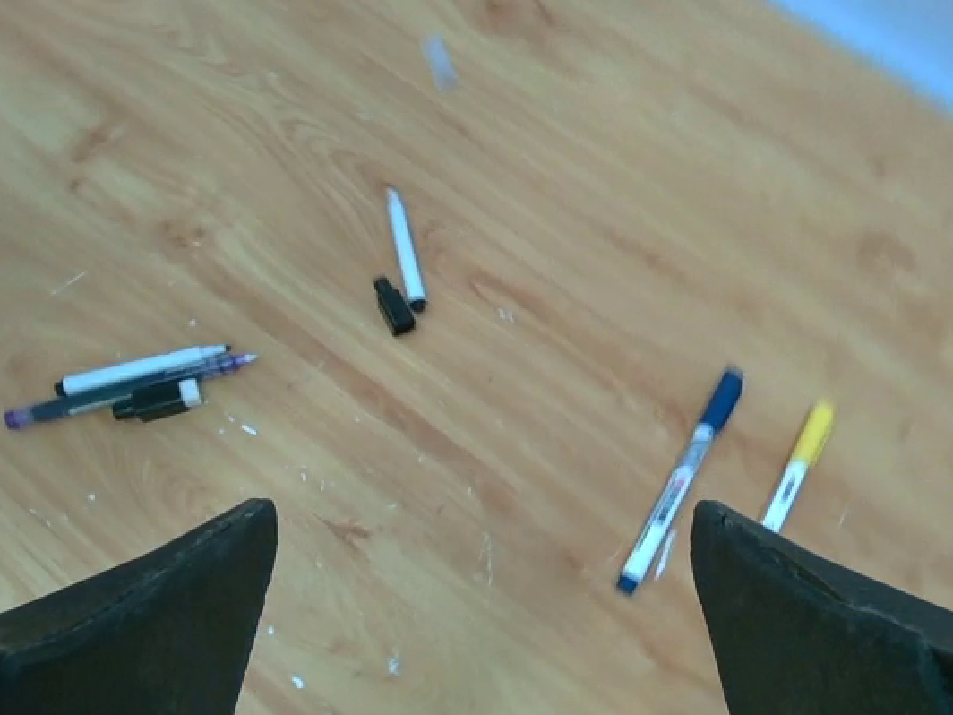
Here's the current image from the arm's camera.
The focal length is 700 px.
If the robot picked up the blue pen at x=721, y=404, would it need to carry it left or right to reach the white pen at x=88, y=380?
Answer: left
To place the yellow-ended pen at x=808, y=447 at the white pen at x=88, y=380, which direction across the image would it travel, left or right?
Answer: left
